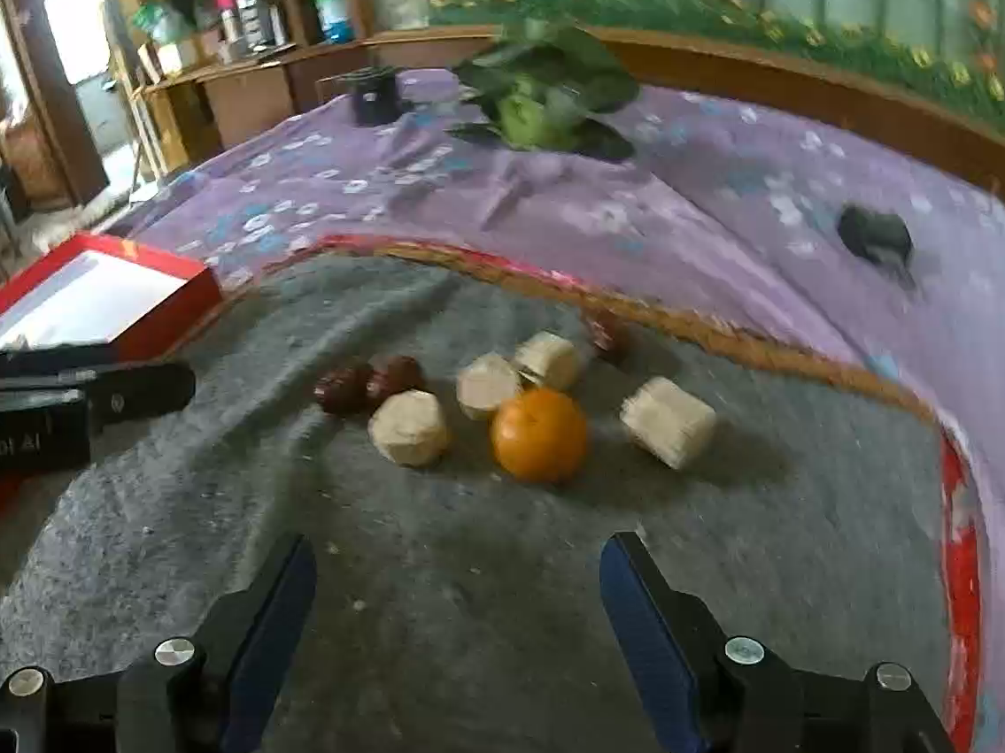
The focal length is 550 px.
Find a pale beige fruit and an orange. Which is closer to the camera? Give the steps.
Pale beige fruit: at (486, 384), depth: about 22.0 cm
Orange: at (540, 428), depth: about 18.5 cm
Depths: 18.5 < 22.0
Closer: orange
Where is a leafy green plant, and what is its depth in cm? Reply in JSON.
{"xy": [540, 84], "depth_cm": 37.4}
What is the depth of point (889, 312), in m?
0.243
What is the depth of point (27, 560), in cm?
19.1
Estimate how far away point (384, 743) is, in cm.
13.9
